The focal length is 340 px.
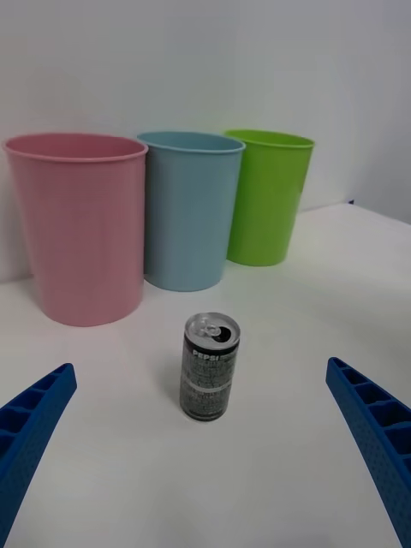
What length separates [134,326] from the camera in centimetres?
46.6

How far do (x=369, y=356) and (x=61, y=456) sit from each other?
382 mm

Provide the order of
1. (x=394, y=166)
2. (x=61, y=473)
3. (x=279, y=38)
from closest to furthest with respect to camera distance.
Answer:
(x=61, y=473) → (x=279, y=38) → (x=394, y=166)

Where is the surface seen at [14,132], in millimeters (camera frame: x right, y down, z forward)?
(-254, -192, 445)

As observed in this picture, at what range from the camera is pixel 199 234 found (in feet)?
1.64

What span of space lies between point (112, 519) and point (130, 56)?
0.56m

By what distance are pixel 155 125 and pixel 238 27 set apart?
0.715 ft

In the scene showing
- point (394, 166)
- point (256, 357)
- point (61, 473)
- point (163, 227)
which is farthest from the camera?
point (394, 166)

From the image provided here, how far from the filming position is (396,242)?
79.9 cm

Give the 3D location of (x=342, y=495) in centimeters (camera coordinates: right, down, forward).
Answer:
(12.0, 19.1, 29.0)

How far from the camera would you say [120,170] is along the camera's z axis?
1.213 ft

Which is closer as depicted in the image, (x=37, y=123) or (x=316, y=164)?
(x=37, y=123)

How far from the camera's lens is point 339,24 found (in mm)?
685

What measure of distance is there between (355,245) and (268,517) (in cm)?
63.3

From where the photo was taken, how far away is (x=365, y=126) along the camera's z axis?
90.3 centimetres

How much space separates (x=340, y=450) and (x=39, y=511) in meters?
0.27

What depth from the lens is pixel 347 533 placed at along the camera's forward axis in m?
0.27

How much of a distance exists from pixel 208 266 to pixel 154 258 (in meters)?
0.09

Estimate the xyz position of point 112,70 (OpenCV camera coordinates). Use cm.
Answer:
(-13.1, -29.5, 47.9)

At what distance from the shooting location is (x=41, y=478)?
0.937 feet

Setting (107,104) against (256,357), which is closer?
(256,357)

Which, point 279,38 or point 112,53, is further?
point 279,38

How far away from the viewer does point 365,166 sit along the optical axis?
99.8 centimetres
